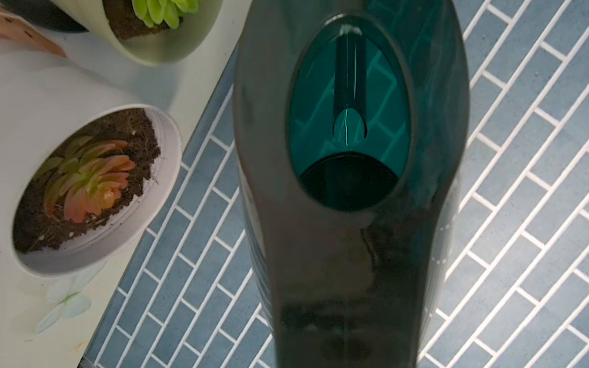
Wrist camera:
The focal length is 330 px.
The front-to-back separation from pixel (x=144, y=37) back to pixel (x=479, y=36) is 185 millimeters.
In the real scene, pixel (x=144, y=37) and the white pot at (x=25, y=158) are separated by 108 millimeters, point to point.
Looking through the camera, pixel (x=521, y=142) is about 427 millimeters away.
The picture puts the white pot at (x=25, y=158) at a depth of 192 millimeters.
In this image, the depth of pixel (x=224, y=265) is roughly 555 millimeters.
